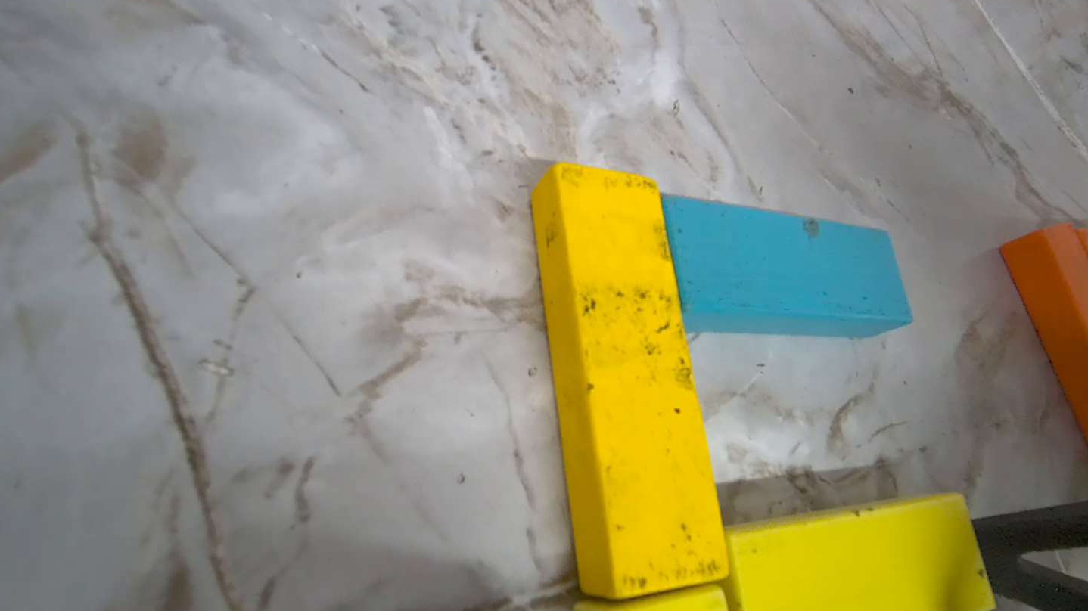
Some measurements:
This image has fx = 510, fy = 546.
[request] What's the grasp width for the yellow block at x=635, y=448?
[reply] ~32 mm
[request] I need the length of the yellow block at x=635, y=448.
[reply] ~89 mm
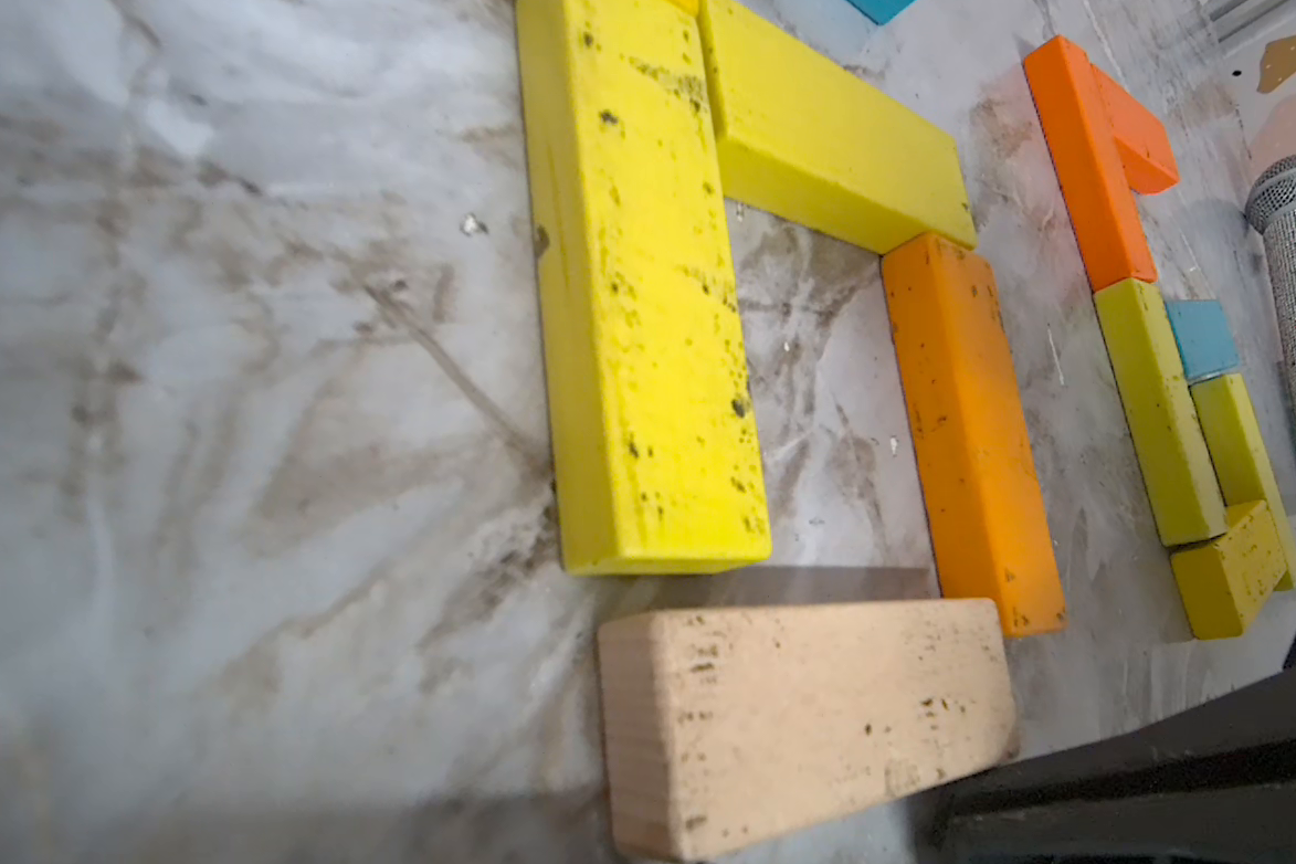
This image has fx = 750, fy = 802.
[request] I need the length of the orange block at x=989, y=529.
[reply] ~86 mm
